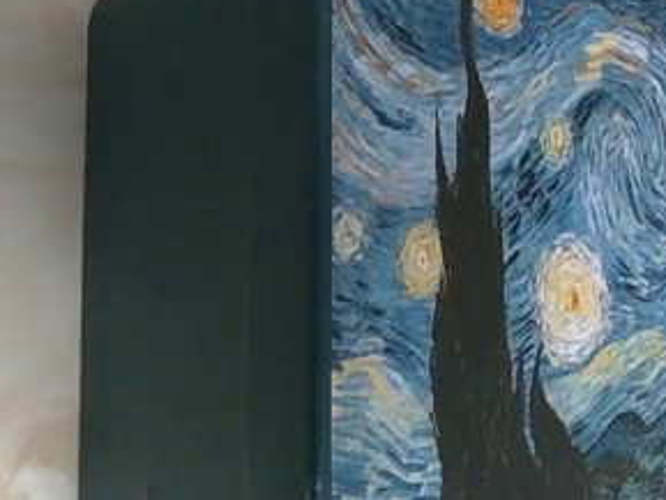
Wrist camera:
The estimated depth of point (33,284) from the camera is 6.9 inches.
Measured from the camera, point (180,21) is 6.0 inches away.
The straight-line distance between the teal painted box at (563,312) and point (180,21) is 3.3 inches.
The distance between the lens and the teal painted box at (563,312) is 6.4 inches.
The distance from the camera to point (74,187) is 7.1 inches.
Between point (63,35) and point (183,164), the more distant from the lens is point (63,35).
